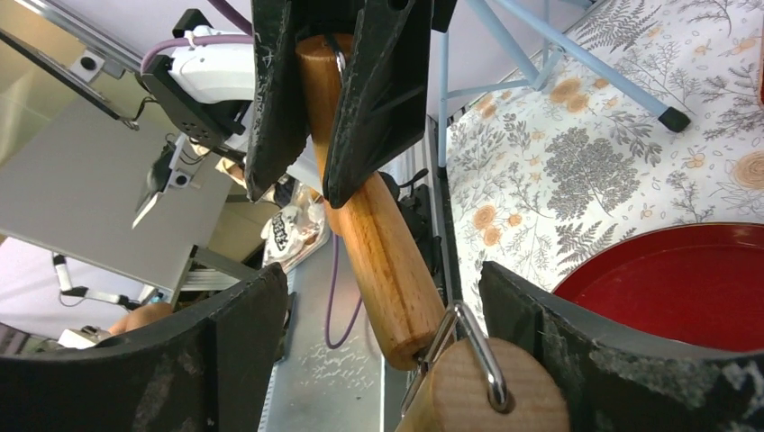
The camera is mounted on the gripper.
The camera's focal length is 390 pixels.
Which direction should the gripper move sideways to give the round red plate near <675, 283> a wide berth?
a. right b. left
Answer:
b. left
To bring the round red plate near <675, 283> to the wooden rolling pin near <396, 285>, should the robot move it toward the left or the right side of the image?
a. left b. right
Answer:
a. left
In the photo, is the round red plate near <675, 283> further right or further left than the wooden roller near <450, 409>?
a. right b. left
Answer:
a. right
Against the wooden rolling pin near <396, 285>, is the round red plate near <675, 283> nearer to or farther from the camera? Choose closer or farther.
a. closer b. farther
Answer:
b. farther
To land on the wooden rolling pin near <396, 285>, should the wooden roller near <450, 409> move up or down on screen?
a. down b. up
Answer:
b. up
With the camera as the reference point, is the wooden roller near <450, 409> farther or closer than the wooden rolling pin near <396, 285>?
a. farther b. closer
Answer:
b. closer
